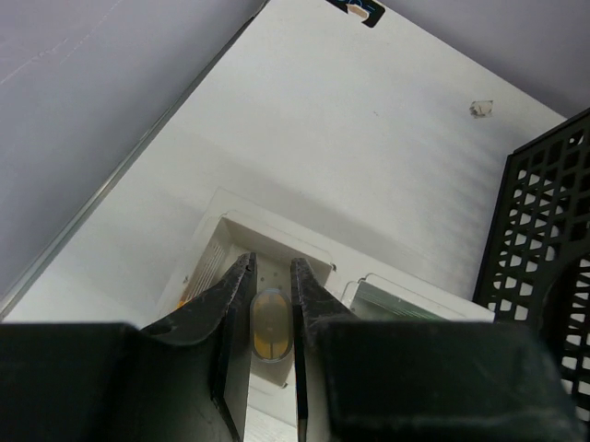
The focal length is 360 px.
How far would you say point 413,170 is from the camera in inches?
14.98

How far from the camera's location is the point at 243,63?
392mm

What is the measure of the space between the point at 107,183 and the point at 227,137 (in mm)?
132

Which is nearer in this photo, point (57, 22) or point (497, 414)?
point (497, 414)

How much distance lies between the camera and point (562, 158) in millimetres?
306

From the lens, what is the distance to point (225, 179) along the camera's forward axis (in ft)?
1.18

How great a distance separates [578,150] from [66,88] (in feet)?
1.34

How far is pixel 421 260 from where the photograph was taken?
0.36m

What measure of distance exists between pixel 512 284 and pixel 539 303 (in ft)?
0.16

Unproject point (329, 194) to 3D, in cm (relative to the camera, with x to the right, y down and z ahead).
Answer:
(4.2, -3.0, 36.7)

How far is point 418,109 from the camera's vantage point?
0.40m

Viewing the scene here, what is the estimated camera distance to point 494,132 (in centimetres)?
39.9

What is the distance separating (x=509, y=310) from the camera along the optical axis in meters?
0.31

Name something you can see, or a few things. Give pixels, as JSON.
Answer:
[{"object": "yellow highlighter", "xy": [268, 328]}]

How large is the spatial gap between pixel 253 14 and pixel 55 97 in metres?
0.27

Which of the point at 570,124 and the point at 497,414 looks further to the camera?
the point at 570,124

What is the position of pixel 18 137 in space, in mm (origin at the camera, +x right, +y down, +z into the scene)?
(-195, -63, 259)

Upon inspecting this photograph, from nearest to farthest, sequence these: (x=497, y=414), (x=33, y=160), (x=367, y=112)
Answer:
(x=497, y=414) → (x=33, y=160) → (x=367, y=112)
